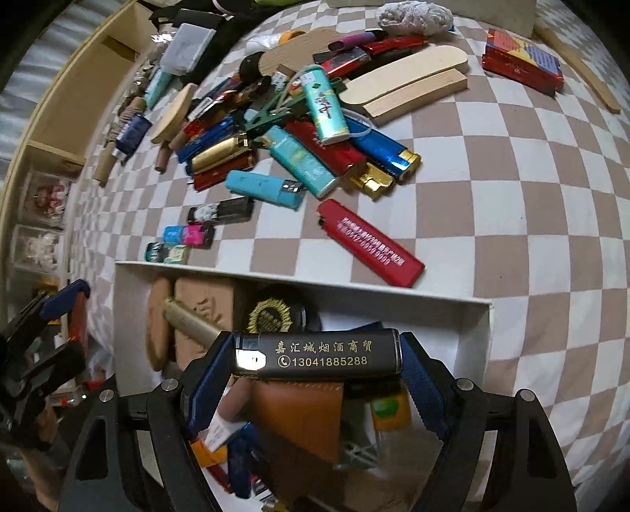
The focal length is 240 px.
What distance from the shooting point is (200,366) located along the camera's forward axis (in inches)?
3.19

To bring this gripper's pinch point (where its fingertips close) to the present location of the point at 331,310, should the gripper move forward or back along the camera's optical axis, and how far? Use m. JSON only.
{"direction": "forward", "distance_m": 0.019}

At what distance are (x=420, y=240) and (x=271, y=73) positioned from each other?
0.206 m

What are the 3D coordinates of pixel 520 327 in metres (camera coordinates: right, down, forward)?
(0.121, 0.034, 0.104)

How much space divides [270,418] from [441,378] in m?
0.083

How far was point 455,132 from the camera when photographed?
0.133 m

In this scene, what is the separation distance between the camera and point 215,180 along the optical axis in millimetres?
216

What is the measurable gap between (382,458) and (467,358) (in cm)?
9.0

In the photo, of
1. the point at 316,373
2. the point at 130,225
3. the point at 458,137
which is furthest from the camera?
the point at 130,225

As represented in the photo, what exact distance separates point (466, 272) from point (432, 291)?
0.079 feet

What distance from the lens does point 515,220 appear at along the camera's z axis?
11.3 cm

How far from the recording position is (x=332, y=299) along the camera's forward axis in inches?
5.83

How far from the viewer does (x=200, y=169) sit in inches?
8.26

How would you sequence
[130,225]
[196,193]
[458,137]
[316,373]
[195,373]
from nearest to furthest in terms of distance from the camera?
[195,373], [316,373], [458,137], [196,193], [130,225]

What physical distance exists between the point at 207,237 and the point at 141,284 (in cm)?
11.6

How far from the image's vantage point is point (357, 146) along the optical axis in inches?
6.04

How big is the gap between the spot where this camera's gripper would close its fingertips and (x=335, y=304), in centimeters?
2.6

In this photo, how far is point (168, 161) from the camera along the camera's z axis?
26.5 centimetres

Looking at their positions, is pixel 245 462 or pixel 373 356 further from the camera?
pixel 245 462

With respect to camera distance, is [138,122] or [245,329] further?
[138,122]

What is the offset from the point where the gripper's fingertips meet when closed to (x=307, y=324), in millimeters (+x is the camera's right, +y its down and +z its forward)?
(-7, -7, 4)

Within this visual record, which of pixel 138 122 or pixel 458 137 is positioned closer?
pixel 458 137

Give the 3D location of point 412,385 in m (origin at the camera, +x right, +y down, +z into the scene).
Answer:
(0.040, 0.048, 0.088)

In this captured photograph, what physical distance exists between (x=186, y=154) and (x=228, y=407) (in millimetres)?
252

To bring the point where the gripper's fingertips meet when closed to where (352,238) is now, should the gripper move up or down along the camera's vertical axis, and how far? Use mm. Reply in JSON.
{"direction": "up", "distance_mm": 56}

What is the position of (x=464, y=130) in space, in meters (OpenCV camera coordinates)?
(0.106, -0.101, 0.131)

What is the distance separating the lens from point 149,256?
229 mm
